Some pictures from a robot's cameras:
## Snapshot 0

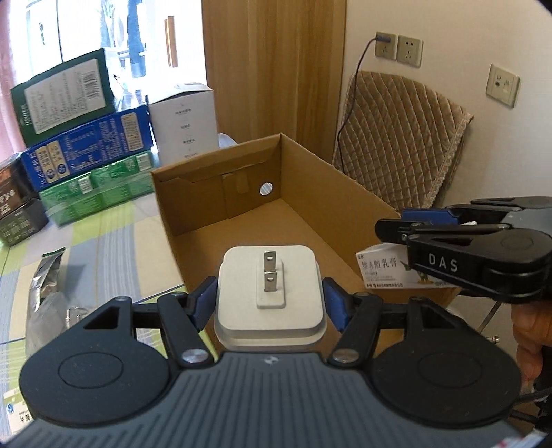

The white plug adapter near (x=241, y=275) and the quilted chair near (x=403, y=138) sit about 68.2 cm from each other.
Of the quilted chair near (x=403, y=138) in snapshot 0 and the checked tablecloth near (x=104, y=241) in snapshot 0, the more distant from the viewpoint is the quilted chair.
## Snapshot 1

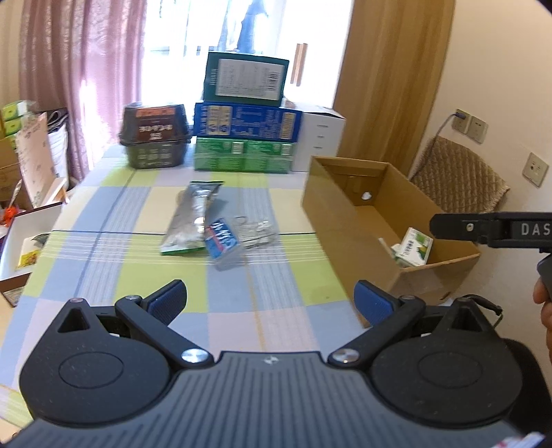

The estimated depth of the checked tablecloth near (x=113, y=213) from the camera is 47.3 cm.
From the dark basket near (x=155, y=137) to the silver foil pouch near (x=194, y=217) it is 29.3 cm.
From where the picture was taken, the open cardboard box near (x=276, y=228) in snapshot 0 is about 41.9 cm away.
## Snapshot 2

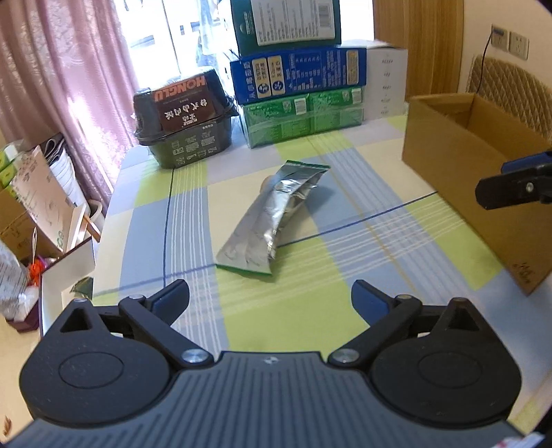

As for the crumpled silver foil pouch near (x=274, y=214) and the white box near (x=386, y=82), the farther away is the white box.
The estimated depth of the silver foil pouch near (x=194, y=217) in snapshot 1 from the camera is 42.8 cm.
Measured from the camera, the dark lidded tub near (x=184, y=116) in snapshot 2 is 41.9 cm away.
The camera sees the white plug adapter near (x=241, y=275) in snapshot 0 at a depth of 13.6 cm.
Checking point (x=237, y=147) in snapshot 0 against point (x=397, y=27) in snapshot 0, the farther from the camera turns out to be point (x=397, y=27) in snapshot 0.
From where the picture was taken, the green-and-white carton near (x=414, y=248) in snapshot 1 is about 41.2 cm away.
